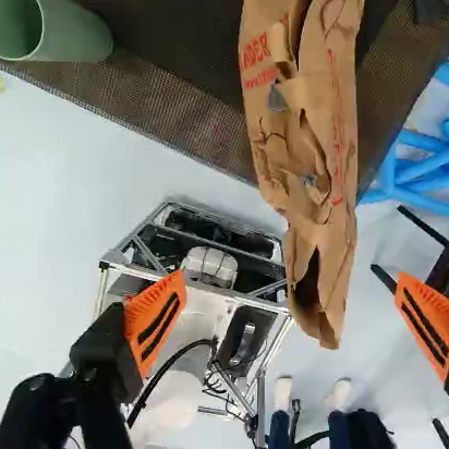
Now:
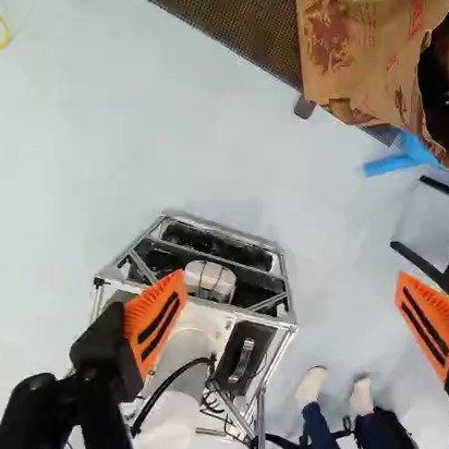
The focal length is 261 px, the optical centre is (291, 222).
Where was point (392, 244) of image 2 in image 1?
[372, 267]
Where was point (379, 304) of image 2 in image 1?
[361, 319]
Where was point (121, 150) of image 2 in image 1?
[113, 186]
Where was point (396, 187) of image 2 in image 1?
[374, 217]
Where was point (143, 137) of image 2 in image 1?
[133, 174]
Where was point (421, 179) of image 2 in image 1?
[398, 209]
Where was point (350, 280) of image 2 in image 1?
hidden
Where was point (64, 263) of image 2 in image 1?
[65, 284]
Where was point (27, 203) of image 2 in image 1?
[28, 232]
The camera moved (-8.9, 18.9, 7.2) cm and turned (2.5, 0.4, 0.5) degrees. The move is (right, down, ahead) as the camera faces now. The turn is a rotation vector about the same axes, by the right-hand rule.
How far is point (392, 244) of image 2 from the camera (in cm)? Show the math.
In image 1: (372, 267)
Lens distortion: small
Corrected for the turn = (372, 267) rotated by (-2.5, -0.4, -0.5) degrees = (371, 278)
Parallax in y = 278 - 244 = 34 px
Pixels from centre = 278 - 222 = 56 px
Depth = (focal length * move down - pixels from centre * move ahead) / parallax = (261 * 18.9 - 56 * 7.2) / 34 = (4932.9 - 403.2) / 34 = 4529.7 / 34 = 133.2 cm
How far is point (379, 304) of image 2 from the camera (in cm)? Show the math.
In image 1: (361, 319)
Lens distortion: small
Corrected for the turn = (361, 319) rotated by (-2.5, -0.4, -0.5) degrees = (361, 331)
Parallax in y = 331 - 304 = 27 px
Pixels from centre = 331 - 222 = 109 px
Depth = (focal length * move down - pixels from centre * move ahead) / parallax = (261 * 18.9 - 109 * 7.2) / 27 = (4932.9 - 784.8) / 27 = 4148.1 / 27 = 153.6 cm
